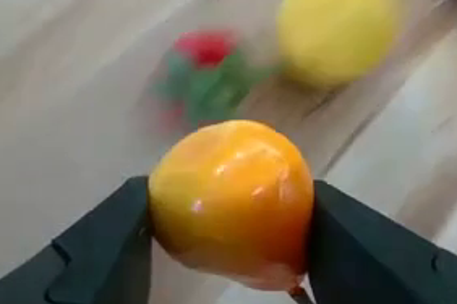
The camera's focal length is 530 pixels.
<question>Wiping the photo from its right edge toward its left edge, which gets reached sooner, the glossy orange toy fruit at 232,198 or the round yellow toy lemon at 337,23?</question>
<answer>The round yellow toy lemon</answer>
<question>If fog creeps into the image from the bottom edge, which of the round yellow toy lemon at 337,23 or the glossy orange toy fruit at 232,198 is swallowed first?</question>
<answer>The glossy orange toy fruit</answer>
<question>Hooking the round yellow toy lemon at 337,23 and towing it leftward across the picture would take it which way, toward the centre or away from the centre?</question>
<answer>Toward the centre</answer>
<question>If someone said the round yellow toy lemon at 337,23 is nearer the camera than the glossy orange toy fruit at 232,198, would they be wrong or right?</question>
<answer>Wrong</answer>
